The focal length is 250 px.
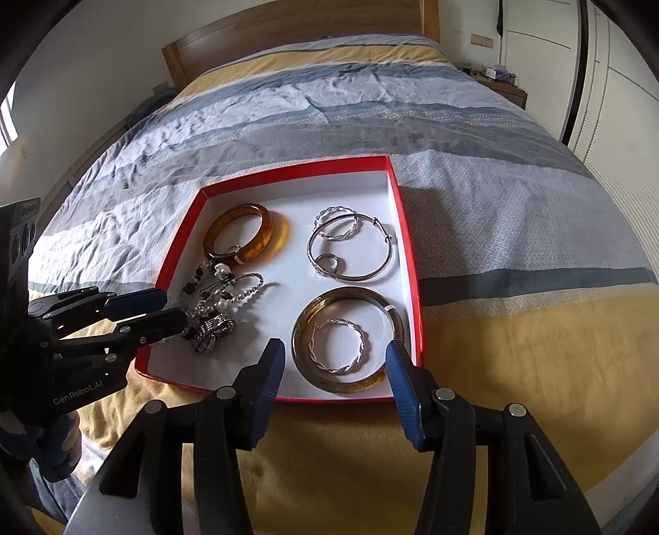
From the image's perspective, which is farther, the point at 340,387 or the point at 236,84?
the point at 236,84

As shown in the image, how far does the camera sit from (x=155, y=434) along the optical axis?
1.87 inches

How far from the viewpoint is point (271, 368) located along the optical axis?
3.46 inches

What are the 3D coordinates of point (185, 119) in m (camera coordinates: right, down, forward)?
(-0.531, -0.572, 0.647)

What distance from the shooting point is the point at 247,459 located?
12.9cm

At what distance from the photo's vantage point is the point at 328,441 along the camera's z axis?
128 mm

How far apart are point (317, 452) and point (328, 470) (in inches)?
0.52

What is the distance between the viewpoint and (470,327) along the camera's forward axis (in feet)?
0.514

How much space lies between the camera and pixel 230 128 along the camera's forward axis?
458 millimetres

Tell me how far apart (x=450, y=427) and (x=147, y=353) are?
21.0 cm

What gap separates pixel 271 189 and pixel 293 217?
0.042 meters

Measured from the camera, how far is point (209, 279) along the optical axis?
0.705ft

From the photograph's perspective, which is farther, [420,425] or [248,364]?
[248,364]

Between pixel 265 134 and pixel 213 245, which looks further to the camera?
pixel 265 134

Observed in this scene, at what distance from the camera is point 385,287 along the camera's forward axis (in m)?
0.186

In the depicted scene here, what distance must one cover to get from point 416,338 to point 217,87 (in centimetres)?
142.9

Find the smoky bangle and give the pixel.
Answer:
(350, 337)

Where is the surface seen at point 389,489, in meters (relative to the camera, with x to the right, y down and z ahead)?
(0.031, 0.122, 0.108)
